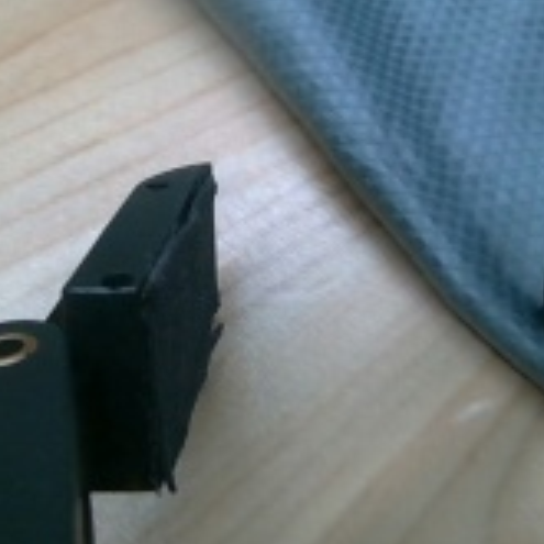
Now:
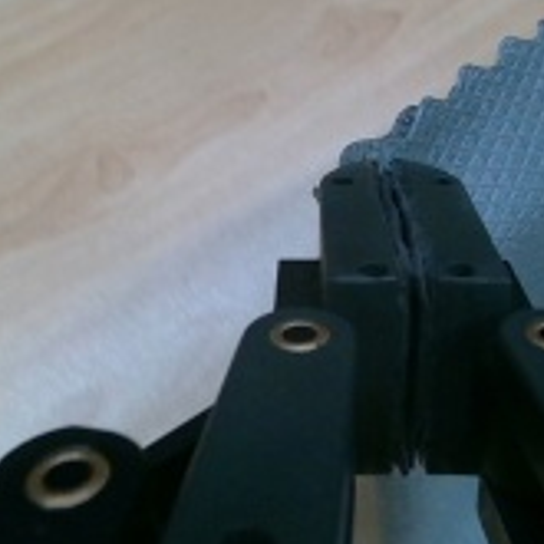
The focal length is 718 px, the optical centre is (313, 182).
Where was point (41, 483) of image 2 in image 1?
on the gripper
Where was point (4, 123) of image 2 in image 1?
out of view
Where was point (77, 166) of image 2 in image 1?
out of view
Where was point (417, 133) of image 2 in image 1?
moved
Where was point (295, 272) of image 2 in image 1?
on the gripper
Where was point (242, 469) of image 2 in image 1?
on the gripper
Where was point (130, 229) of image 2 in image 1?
out of view
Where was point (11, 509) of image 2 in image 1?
on the gripper
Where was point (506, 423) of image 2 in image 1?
on the gripper
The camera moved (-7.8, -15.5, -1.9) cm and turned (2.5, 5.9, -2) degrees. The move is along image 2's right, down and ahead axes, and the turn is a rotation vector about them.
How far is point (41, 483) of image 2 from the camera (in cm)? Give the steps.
Same point in image 1: it moves with the camera, so can't triangulate
Depth by eye ~ 5.7 cm
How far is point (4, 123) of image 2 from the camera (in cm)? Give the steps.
Same point in image 1: out of view, so can't triangulate
Depth by eye ~ 22.7 cm
